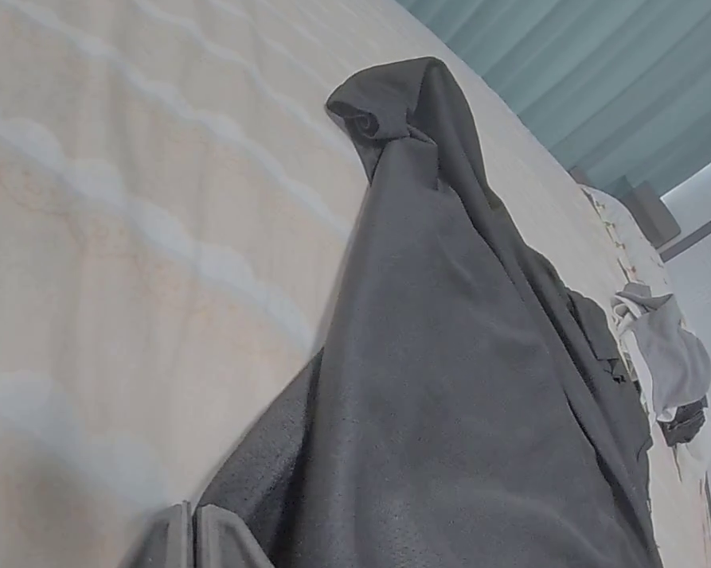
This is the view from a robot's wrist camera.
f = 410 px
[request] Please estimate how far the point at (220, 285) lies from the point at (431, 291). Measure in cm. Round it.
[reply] 12 centimeters.
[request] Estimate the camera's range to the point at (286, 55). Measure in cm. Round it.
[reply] 29 centimeters.
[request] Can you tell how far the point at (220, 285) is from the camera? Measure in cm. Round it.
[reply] 14 centimeters.
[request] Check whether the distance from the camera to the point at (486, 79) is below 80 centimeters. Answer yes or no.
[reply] No.
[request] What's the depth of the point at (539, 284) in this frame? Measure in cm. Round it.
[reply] 36 centimeters.
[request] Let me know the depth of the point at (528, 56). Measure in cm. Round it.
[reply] 149 centimeters.
